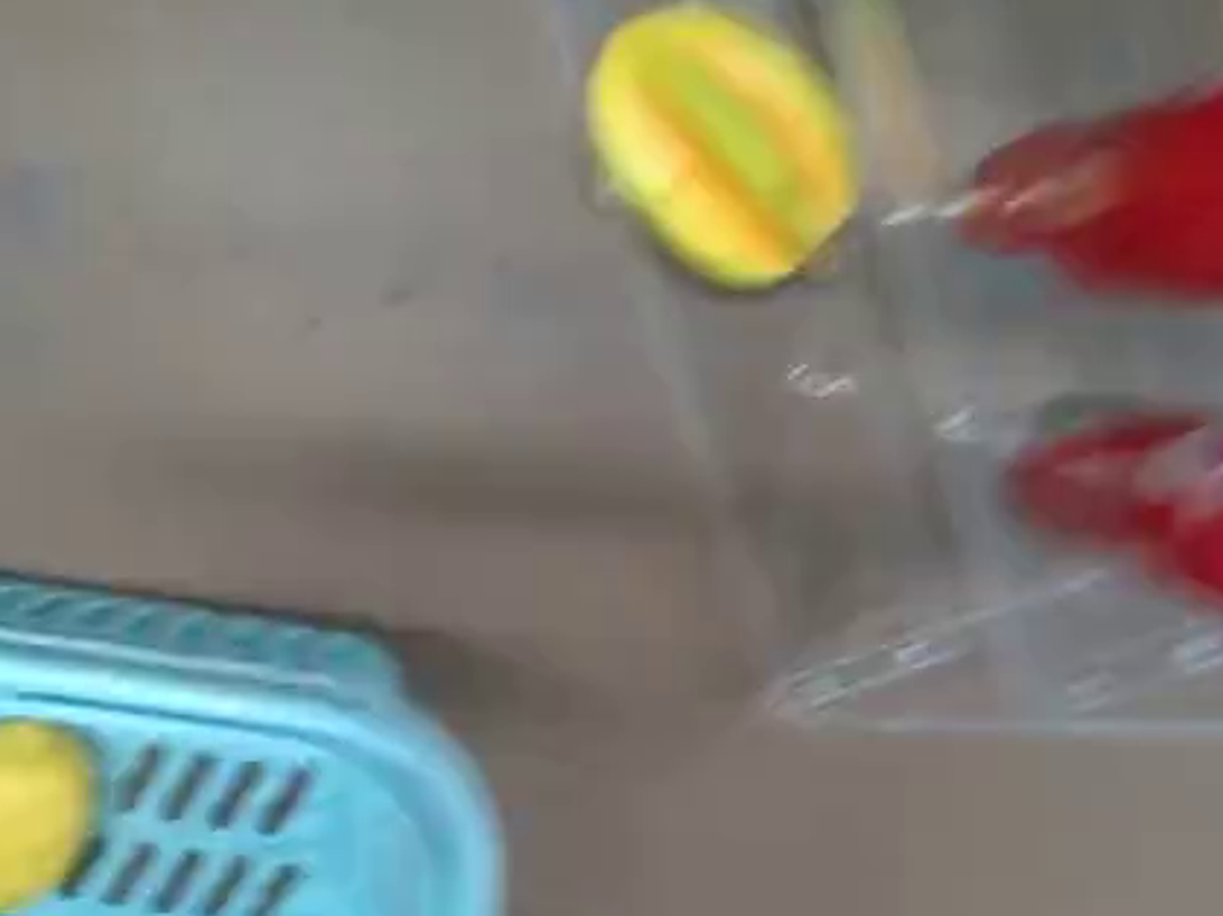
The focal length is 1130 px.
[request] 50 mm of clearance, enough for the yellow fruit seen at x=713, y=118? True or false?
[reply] false
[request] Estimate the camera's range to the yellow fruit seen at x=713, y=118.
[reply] 37.3 cm
